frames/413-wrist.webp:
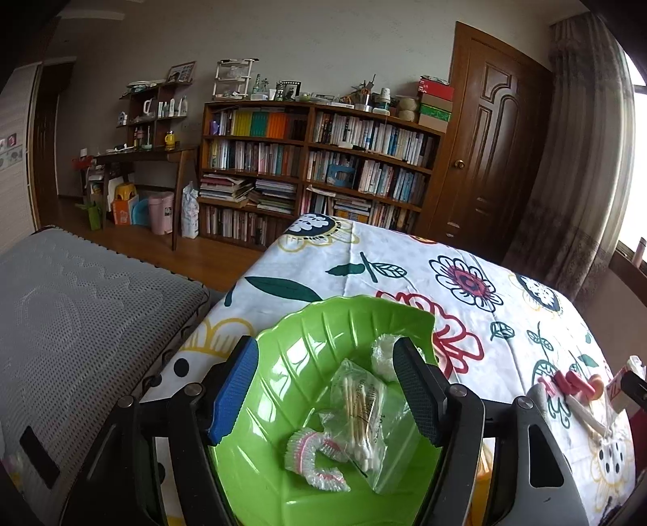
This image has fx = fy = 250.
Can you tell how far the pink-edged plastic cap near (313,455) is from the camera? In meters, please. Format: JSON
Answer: {"estimate_m": 0.140}
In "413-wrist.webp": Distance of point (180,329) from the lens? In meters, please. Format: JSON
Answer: {"estimate_m": 0.623}
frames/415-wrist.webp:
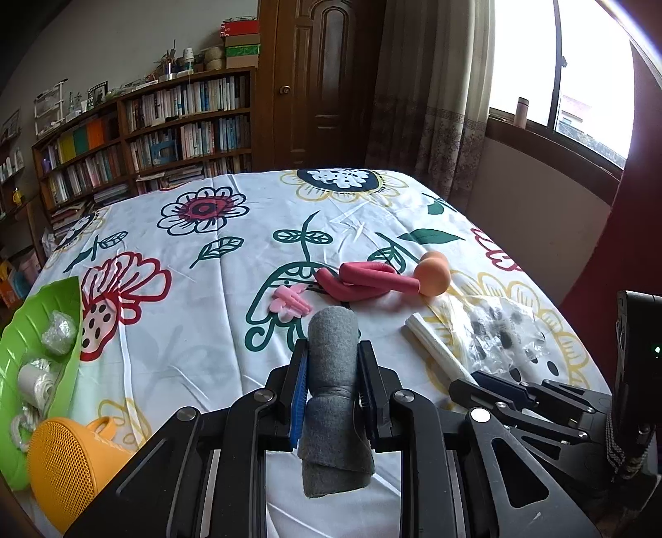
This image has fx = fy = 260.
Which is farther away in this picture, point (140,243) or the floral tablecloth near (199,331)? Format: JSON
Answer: {"estimate": "point (140,243)"}
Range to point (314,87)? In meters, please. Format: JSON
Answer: {"estimate_m": 1.345}
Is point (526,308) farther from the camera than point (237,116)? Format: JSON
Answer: {"estimate": false}
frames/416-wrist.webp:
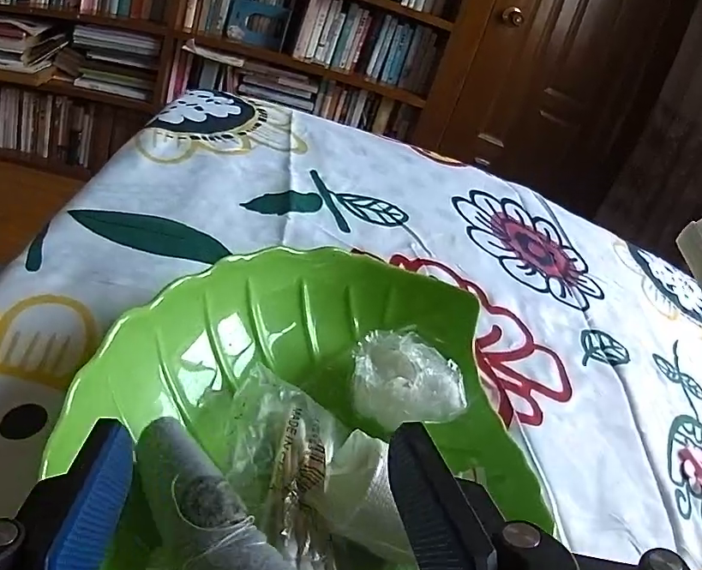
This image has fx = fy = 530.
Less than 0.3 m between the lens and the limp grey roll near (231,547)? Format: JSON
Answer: {"estimate": true}
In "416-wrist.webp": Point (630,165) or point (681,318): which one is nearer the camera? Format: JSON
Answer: {"estimate": "point (681,318)"}
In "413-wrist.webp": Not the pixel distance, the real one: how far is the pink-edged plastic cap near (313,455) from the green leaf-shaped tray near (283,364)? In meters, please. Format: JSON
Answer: {"estimate_m": 0.081}
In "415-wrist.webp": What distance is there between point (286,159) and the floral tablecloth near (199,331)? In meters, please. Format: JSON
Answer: {"estimate_m": 1.668}
